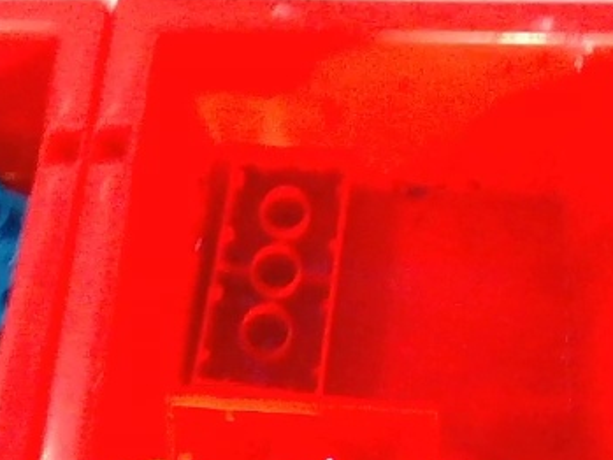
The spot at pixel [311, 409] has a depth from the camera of 7.9 centimeters.
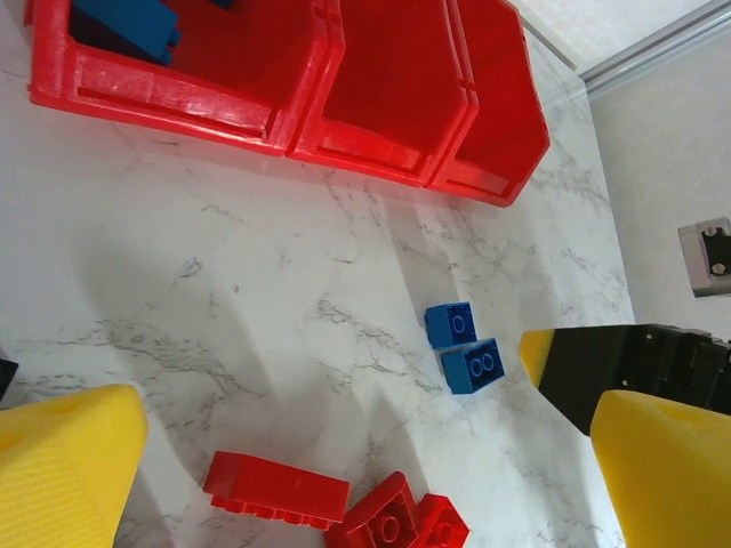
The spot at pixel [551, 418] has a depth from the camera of 43.1 centimeters.
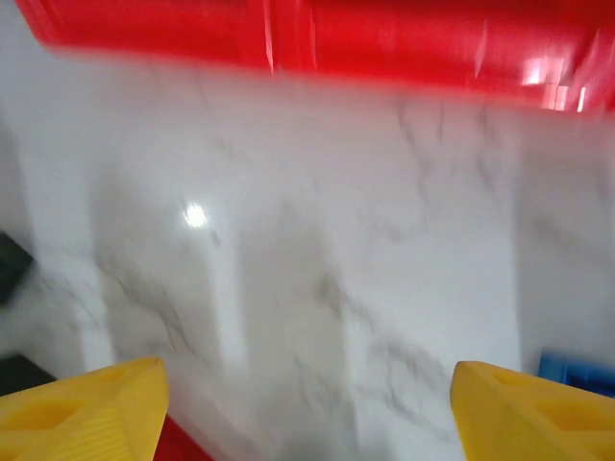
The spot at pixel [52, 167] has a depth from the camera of 20.6 centimeters.
